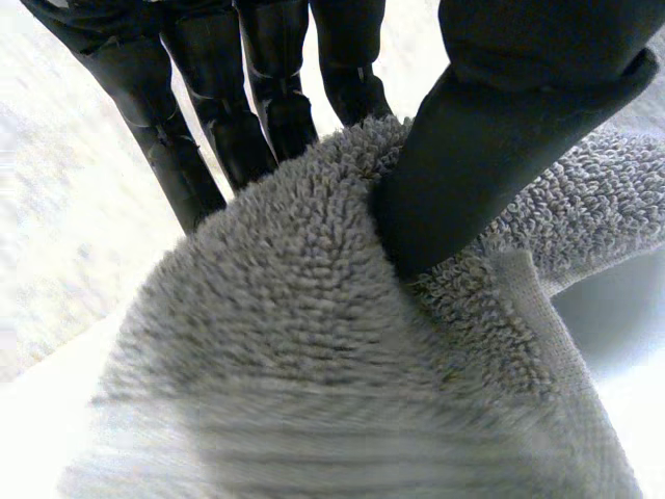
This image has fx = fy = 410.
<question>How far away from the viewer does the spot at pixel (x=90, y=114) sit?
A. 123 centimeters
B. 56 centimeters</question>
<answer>B. 56 centimeters</answer>
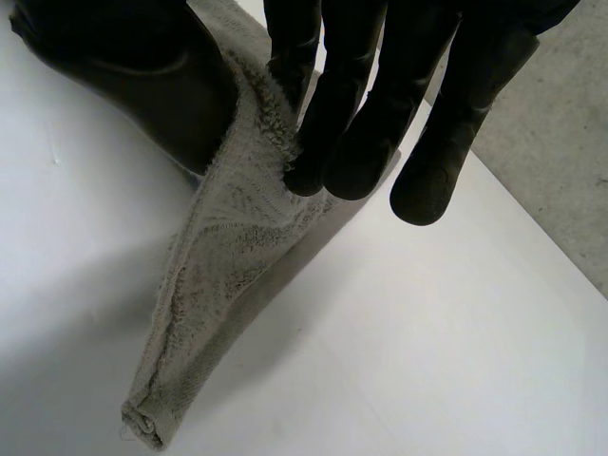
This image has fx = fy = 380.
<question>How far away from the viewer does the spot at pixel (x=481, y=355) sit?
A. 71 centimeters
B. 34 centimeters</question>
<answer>B. 34 centimeters</answer>
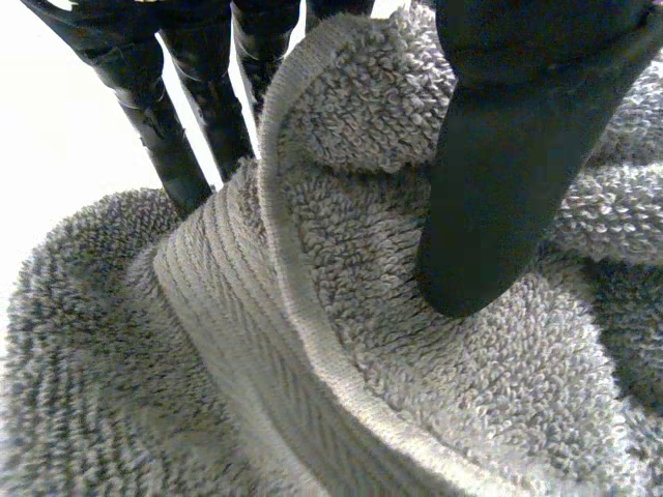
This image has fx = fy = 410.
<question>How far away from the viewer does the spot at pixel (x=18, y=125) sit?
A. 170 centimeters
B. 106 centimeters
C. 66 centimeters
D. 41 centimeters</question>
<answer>D. 41 centimeters</answer>
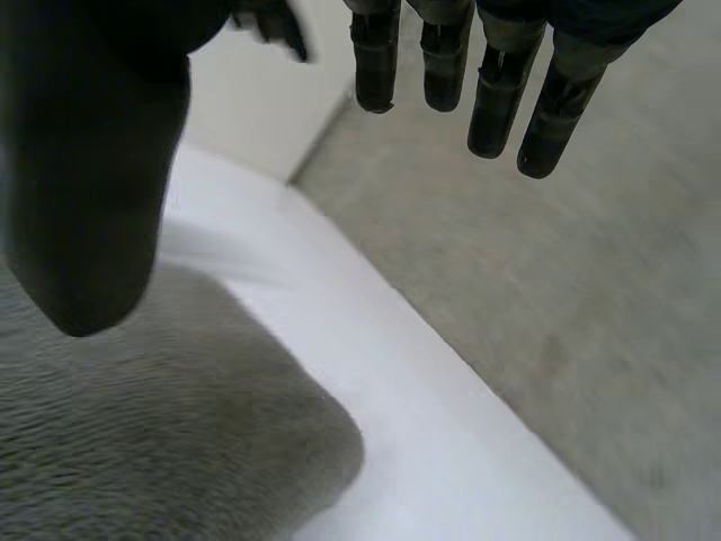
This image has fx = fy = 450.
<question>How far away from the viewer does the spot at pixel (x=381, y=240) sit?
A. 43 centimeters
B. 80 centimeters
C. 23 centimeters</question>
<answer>B. 80 centimeters</answer>
